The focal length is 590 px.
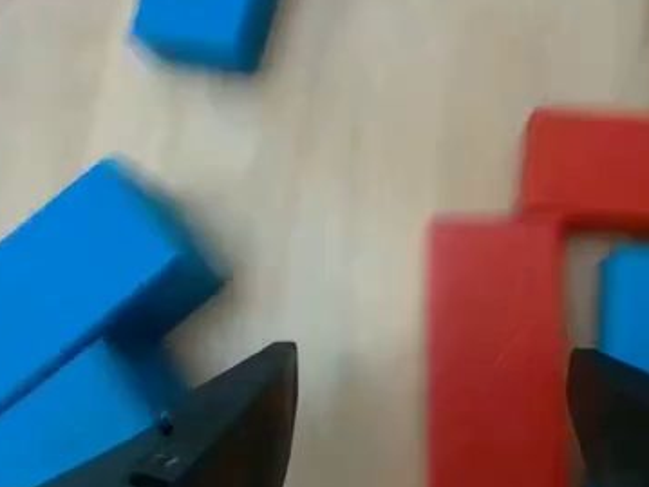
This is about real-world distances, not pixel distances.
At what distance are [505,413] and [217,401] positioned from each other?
0.210 ft

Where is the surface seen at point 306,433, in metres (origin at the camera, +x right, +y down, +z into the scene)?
(-0.004, 0.045, 0.136)

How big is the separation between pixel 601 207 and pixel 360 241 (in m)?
0.056

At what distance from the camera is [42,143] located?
0.166m

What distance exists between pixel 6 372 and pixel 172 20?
0.089 metres

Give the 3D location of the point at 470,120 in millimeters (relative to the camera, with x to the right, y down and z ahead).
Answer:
(37, -30, 145)

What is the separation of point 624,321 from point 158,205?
0.104m

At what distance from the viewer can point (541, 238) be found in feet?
0.402

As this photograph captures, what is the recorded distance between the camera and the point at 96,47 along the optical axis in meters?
0.169

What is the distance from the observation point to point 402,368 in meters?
0.135

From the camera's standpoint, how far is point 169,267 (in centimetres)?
12.4

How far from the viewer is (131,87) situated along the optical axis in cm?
16.4

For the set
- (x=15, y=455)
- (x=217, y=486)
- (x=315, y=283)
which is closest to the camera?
(x=217, y=486)

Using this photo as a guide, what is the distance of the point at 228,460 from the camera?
71mm

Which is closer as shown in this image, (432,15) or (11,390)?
(11,390)

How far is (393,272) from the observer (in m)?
0.140

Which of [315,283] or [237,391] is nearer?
[237,391]
